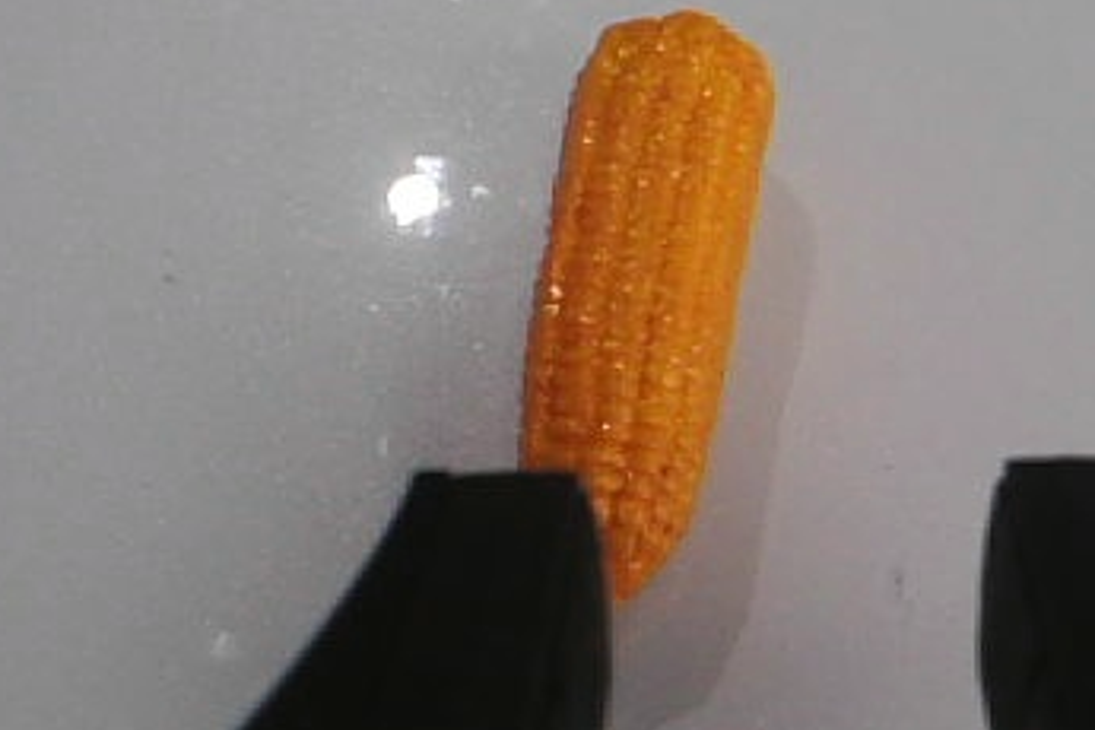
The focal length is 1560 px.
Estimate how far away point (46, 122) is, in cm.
39.0
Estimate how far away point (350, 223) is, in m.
0.38
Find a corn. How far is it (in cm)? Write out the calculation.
Position in the image: (674, 106)
Opposite edges: (541, 284), (735, 319)
Apparent span = √((735 - 541)² + (319 - 284)²) = 197 px
Actual span ≈ 4.1 cm
Depth = focal length × actual span / apparent span = 1560 × 4.1 / 197 = 32.5 cm
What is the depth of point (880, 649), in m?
0.32
